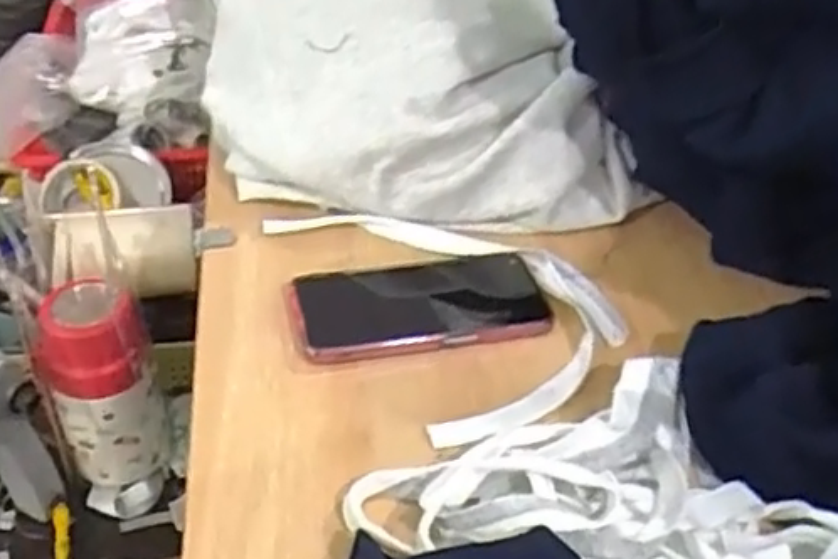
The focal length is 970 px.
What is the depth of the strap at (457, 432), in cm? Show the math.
Endpoints: (263, 222), (626, 336)
True size ≈ 25.5 cm
Size in the image = √((626 − 263)² + (336 − 222)²) = 380 px
Depth = focal length × true size / size in the image = 970 × 25.5 / 380 = 65.1 cm
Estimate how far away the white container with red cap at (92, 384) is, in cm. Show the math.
Endpoints: (67, 282), (148, 511)
True size ≈ 22.6 cm
Size in the image = √((148 − 67)² + (511 − 282)²) = 243 px
Depth = focal length × true size / size in the image = 970 × 22.6 / 243 = 90.2 cm
